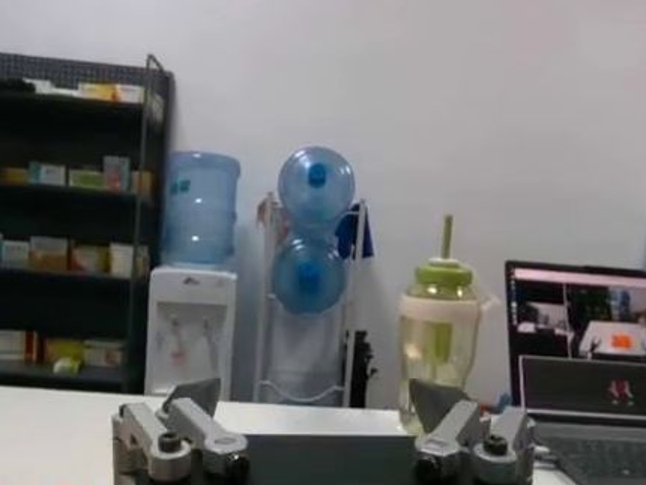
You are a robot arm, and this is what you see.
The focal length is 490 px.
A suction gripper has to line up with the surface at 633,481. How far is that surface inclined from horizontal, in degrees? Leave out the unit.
3
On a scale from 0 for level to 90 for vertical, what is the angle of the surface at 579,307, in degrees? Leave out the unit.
70
